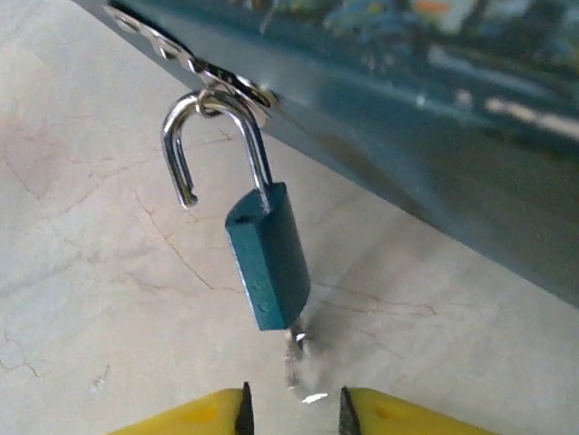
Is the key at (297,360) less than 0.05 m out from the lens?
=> no
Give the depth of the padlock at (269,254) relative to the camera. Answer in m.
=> 0.093
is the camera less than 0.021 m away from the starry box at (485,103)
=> no
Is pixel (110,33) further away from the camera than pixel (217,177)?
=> yes
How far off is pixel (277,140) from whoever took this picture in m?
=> 0.147
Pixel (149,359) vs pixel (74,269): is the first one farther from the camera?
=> no
